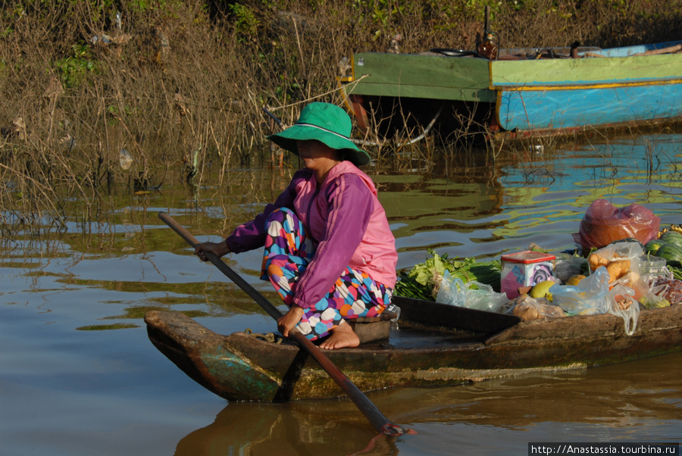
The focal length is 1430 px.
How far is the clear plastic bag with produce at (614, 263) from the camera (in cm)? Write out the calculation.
Endpoints: (590, 269), (642, 248)
Real size: about 29.8 cm
Size in pixels = sqrt((642 - 590)^2 + (269 - 248)^2) = 56 px
Distance = focal length * real size / size in pixels = 1430 * 29.8 / 56 = 761.0 cm
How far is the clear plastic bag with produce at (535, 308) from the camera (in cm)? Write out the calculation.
Endpoints: (505, 312), (559, 307)
Real size: about 26.0 cm
Size in pixels = sqrt((559 - 505)^2 + (312 - 307)^2) = 54 px
Distance = focal length * real size / size in pixels = 1430 * 26.0 / 54 = 688.5 cm
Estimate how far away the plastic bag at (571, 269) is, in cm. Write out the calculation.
Endpoints: (555, 269), (587, 269)
Real size: about 18.0 cm
Size in pixels = 587 - 555 = 32 px
Distance = focal length * real size / size in pixels = 1430 * 18.0 / 32 = 804.4 cm
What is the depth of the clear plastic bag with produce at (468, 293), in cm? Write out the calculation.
Endpoints: (441, 282), (506, 303)
Real size: about 35.0 cm
Size in pixels = sqrt((506 - 441)^2 + (303 - 282)^2) = 68 px
Distance = focal length * real size / size in pixels = 1430 * 35.0 / 68 = 736.0 cm
